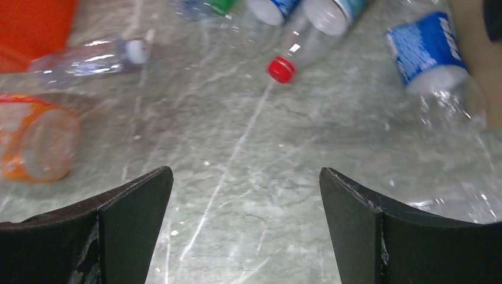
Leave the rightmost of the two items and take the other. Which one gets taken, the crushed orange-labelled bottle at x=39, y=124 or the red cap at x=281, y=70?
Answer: the crushed orange-labelled bottle
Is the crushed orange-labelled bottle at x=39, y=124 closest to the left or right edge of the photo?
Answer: left
